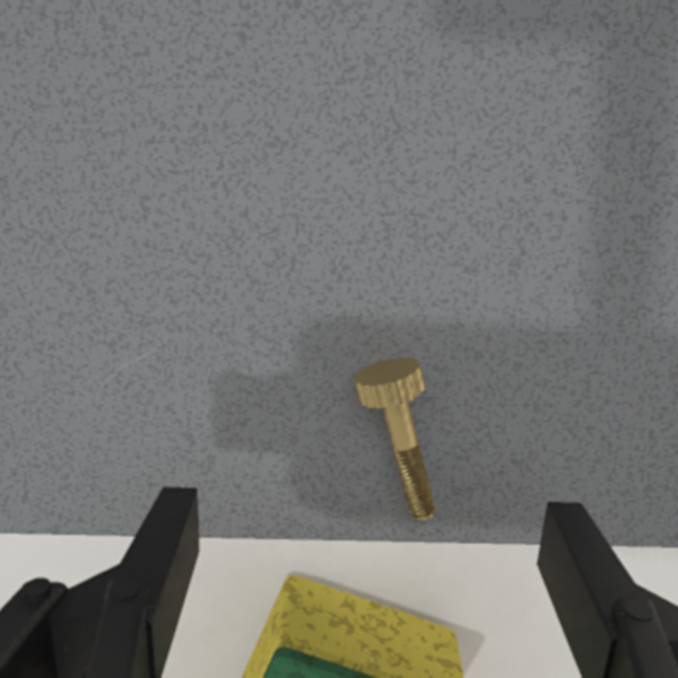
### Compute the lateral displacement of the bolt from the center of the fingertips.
Right by 0.7 centimeters

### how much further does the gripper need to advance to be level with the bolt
4.0 centimeters

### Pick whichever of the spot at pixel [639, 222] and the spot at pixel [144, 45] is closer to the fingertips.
The spot at pixel [639, 222]

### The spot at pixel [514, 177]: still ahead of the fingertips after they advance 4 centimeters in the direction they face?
Yes

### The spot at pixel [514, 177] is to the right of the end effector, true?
Yes

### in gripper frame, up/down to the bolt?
Up by 1.3 centimeters

